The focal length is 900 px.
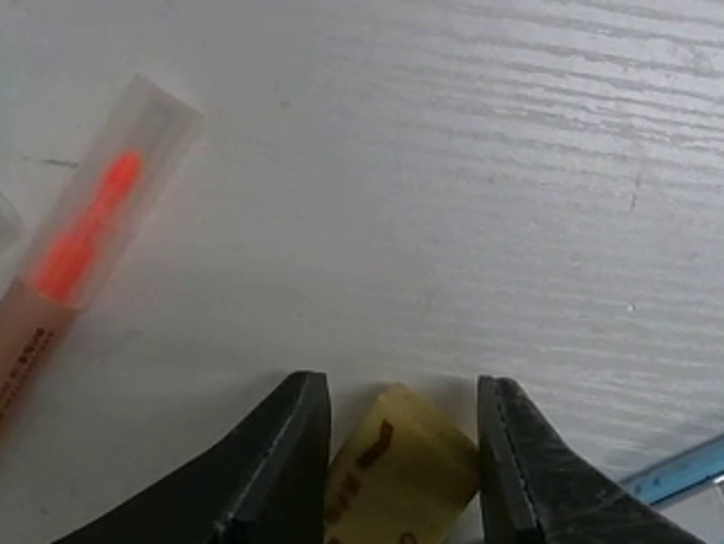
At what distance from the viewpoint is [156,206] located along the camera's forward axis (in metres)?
0.156

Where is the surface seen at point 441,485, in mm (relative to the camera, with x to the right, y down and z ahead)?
(13, 34, 142)

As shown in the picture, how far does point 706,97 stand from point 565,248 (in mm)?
36

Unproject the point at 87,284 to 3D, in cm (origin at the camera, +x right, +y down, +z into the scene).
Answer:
(-4.5, 0.2, 15.1)

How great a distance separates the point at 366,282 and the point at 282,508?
0.216ft

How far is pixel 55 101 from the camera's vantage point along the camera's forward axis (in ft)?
0.511

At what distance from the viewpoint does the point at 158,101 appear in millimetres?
151

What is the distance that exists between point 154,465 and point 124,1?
79 mm

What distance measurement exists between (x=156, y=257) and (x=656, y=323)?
0.088m

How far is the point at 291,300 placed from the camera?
0.511 ft

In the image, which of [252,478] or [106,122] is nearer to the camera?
[252,478]

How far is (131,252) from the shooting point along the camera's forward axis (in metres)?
0.156

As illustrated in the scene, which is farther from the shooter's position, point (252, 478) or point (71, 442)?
point (71, 442)

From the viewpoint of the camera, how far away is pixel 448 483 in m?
0.142

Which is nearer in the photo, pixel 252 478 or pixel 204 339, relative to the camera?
pixel 252 478

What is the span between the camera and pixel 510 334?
15.5 cm

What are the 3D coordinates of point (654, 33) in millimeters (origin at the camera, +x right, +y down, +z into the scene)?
(51, -42, 153)

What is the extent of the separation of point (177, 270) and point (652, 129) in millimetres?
86

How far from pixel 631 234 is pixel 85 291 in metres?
0.093

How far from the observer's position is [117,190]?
0.492 feet

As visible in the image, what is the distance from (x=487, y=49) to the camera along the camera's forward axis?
154mm
